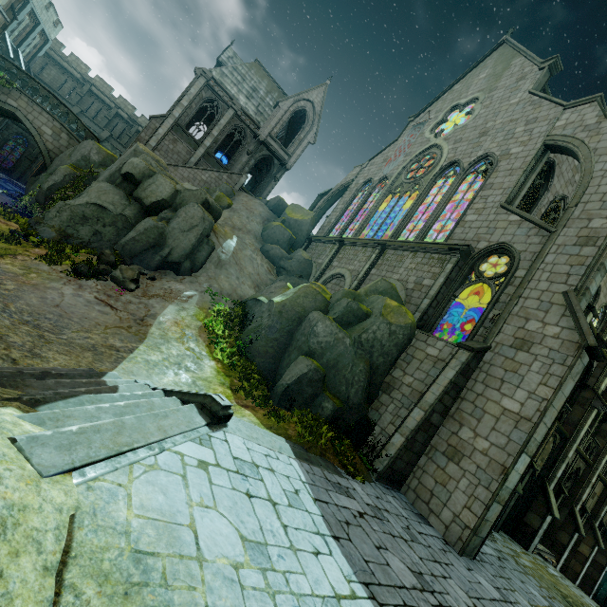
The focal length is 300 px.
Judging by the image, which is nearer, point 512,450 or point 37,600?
point 37,600

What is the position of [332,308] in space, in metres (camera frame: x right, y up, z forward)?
(1.38, -0.25, 14.51)

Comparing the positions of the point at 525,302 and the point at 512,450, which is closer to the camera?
the point at 512,450

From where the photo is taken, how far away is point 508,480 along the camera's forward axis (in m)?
9.30

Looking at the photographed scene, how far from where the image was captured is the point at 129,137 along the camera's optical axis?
135ft

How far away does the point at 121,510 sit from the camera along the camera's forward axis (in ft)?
10.8

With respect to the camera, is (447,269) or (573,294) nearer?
(573,294)

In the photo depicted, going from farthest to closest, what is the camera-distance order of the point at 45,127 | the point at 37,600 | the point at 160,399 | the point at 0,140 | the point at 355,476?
the point at 0,140 > the point at 45,127 > the point at 355,476 > the point at 160,399 > the point at 37,600

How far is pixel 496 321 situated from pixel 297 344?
8069 mm

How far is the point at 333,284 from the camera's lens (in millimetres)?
22281

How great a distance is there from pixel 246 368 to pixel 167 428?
7.49 metres

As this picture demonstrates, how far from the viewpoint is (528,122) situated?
17109mm

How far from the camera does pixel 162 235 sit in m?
15.6

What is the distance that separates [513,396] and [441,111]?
80.4ft

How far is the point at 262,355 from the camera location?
13586 mm

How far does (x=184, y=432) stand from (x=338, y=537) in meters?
3.43

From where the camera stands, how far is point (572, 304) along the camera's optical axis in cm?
1035

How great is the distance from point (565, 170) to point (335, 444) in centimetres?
2006

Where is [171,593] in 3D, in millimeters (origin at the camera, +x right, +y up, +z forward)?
(-1249, -2735, 2865)

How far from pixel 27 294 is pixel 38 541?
397 inches

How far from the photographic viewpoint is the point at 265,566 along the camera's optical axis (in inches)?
152

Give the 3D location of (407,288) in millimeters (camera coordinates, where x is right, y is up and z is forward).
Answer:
(5619, 795, 16422)

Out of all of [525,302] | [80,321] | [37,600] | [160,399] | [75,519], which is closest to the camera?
[37,600]
